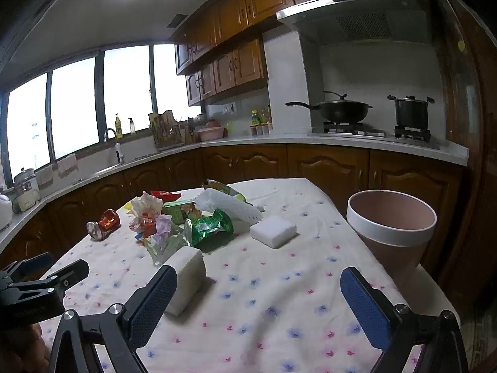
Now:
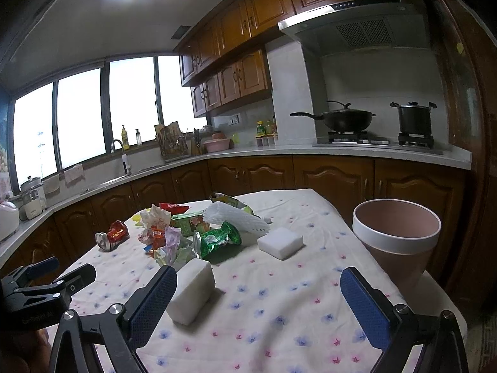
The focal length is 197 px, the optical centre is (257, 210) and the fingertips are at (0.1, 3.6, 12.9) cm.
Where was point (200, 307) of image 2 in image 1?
[190, 297]
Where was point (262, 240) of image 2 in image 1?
[254, 228]
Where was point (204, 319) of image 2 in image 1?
[194, 309]
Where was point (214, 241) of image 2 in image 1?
[206, 228]
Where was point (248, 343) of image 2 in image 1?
[239, 334]
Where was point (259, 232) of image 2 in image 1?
[252, 220]
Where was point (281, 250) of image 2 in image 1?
[273, 239]
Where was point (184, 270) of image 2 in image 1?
[174, 258]
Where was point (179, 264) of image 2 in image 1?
[169, 252]
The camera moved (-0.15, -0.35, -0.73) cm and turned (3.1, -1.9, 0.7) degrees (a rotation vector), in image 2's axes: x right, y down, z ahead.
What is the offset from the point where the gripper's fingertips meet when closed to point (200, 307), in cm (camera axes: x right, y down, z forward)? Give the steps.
Match in image 1: (190, 297)
Lens distortion: too large to triangulate
Estimated depth ≈ 21.0 cm
Right of the camera ≈ -6.8 cm
Down from the camera ≈ 11.7 cm
Offset = (right, down, depth) − fingertips = (-6.8, 11.7, 21.0) − (0.1, 3.6, 12.9) = (-6.9, 8.1, 8.1) cm
Between the fingers? no
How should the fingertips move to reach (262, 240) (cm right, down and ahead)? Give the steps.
Match in image 1: (254, 228)
Lens distortion: small
With the camera's turn undone = (254, 228) rotated by (-3.1, 1.9, -0.7) degrees = (261, 239)
Shift in x = 261 − 262 = -1 px, too small to triangulate
Estimated depth ≈ 32.6 cm
Right of the camera = (x − centre x) × depth / focal length = (262 − 257) × 32.6 / 197 = 0.8 cm
Down from the camera = (y − centre y) × depth / focal length = (240 − 210) × 32.6 / 197 = 5.0 cm
Offset = (right, down, depth) − fingertips = (0.8, 5.0, 32.6) − (0.1, 3.6, 12.9) = (0.7, 1.4, 19.7) cm
Between the fingers? no
